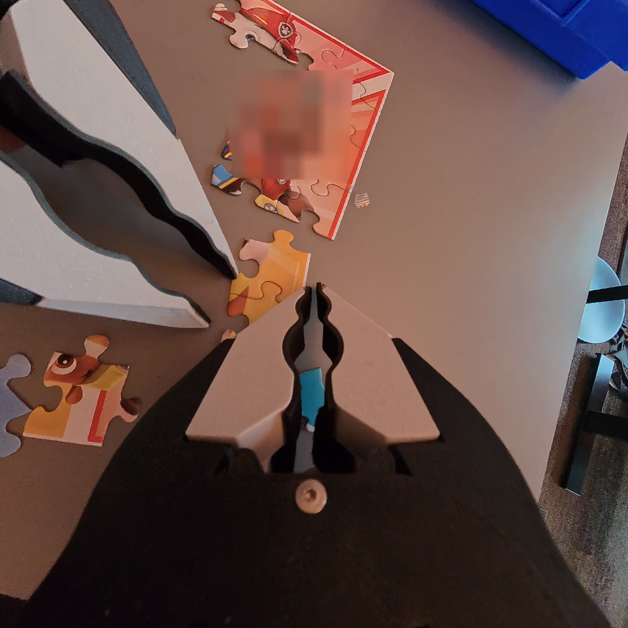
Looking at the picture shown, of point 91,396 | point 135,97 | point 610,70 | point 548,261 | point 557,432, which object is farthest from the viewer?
point 557,432

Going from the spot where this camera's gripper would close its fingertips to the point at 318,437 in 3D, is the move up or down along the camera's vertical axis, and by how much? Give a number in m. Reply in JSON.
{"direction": "down", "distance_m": 0.084}

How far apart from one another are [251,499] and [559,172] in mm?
298

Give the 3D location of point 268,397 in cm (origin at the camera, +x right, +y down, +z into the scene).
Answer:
(-1.3, 2.3, 7.3)

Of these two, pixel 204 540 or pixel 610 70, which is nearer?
pixel 204 540

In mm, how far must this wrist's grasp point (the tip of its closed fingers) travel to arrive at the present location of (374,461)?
106

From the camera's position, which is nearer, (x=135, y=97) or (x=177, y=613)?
(x=177, y=613)

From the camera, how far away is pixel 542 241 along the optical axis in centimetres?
19.7

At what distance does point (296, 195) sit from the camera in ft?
0.525

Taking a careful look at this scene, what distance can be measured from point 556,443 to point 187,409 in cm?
146.9

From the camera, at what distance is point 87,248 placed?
8.0 cm

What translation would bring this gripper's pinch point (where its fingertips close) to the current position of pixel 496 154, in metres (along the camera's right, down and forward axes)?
(0.135, -0.104, 0.044)

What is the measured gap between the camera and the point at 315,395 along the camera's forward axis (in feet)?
0.492

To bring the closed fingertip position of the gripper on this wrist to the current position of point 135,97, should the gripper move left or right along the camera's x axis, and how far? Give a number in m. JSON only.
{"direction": "left", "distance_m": 0.058}

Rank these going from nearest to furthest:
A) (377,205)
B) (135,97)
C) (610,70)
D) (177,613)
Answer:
1. (177,613)
2. (135,97)
3. (377,205)
4. (610,70)

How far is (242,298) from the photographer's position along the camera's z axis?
147 millimetres

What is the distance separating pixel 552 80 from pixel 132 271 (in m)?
0.338

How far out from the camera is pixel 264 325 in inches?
3.97

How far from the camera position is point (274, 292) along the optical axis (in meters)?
0.152

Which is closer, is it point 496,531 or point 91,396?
point 496,531

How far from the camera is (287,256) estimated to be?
155 millimetres

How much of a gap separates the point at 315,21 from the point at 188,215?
17.8cm

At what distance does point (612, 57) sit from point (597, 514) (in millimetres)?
1606

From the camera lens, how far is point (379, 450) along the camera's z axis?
6.0cm

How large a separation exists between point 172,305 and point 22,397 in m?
0.090

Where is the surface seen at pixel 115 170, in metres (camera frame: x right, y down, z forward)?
(-0.071, -0.051, 0.094)

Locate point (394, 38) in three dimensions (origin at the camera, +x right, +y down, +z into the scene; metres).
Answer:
(0.057, -0.195, 0.187)
